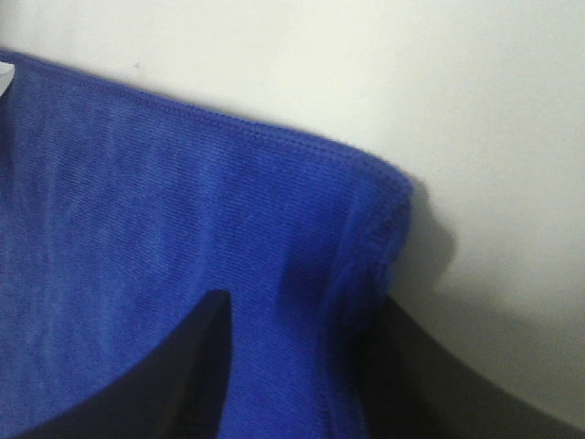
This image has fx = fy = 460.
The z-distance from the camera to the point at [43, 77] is 7.7 in.
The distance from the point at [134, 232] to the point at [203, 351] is 3.7 in.
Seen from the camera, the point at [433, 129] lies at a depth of 4.5 in.
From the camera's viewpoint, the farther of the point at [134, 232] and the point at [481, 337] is the point at [134, 232].
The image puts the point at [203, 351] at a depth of 3.4 in.
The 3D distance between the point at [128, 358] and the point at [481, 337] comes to 5.0 in.
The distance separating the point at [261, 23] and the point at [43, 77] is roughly 4.4 in.
